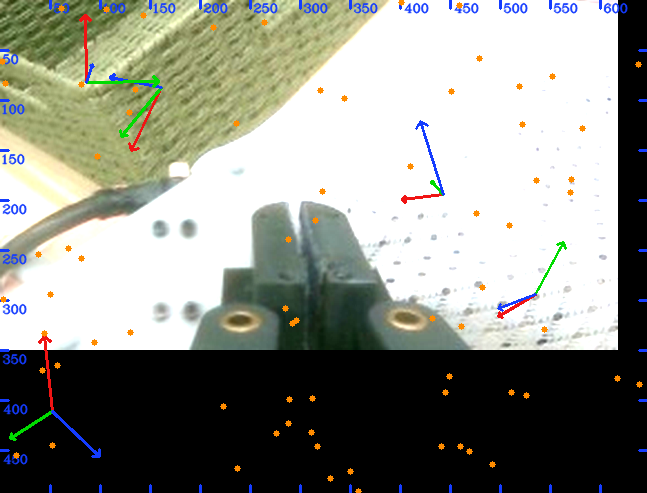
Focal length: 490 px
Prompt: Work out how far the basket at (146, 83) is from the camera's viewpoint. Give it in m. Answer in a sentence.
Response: From the lens, the basket at (146, 83) is about 0.286 meters away.

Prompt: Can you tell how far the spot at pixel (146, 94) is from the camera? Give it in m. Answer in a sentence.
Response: The camera is separated from the spot at pixel (146, 94) by 0.290 meters.

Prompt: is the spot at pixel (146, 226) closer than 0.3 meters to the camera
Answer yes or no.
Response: yes

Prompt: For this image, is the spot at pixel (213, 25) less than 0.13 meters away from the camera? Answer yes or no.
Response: no

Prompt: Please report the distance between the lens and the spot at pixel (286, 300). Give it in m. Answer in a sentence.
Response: The z-distance from the camera to the spot at pixel (286, 300) is 0.078 meters.

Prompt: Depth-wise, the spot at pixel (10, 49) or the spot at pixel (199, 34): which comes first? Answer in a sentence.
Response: Looking at the spot at pixel (10, 49) and the spot at pixel (199, 34), what sits nearer the lens is the spot at pixel (199, 34).

